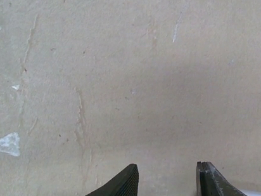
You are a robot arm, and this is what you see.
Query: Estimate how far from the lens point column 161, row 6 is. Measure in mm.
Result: around 227 mm
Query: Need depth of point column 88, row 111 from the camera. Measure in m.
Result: around 0.221 m
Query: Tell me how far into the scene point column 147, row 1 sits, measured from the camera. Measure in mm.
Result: around 225 mm
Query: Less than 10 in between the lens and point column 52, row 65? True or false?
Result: true
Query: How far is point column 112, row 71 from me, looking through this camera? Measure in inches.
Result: around 8.8 in
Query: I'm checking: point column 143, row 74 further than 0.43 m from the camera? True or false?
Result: false
